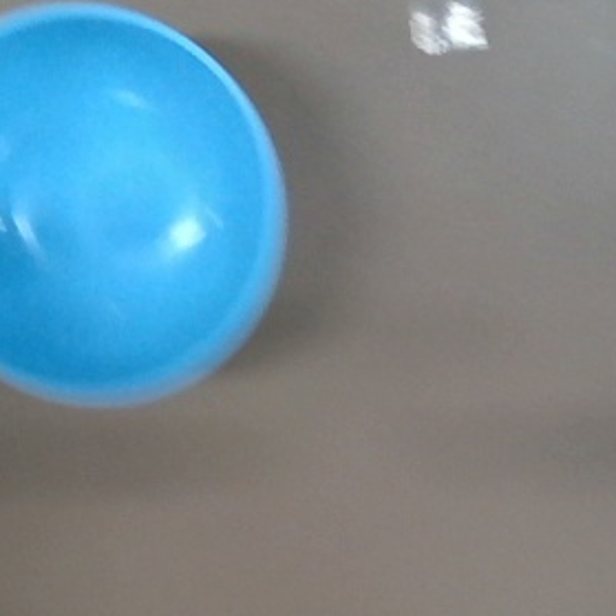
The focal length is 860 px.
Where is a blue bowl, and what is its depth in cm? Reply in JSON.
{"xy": [91, 188], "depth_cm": 35.0}
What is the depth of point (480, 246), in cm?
34.8
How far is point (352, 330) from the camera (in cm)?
36.1
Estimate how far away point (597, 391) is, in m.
0.36
